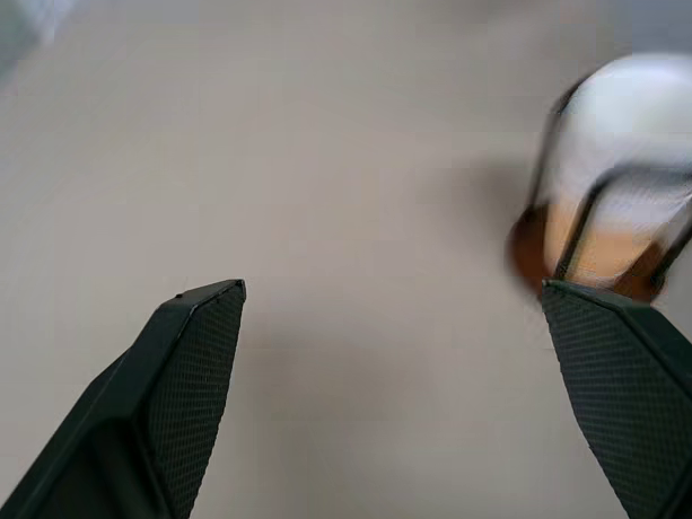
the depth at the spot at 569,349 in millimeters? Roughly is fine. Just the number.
92
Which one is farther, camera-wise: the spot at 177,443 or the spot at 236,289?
spot at 236,289
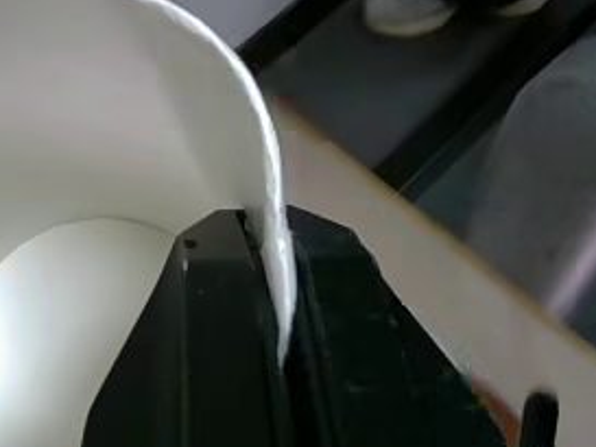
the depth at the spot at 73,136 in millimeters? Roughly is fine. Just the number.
116
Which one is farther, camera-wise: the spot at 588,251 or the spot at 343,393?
spot at 588,251
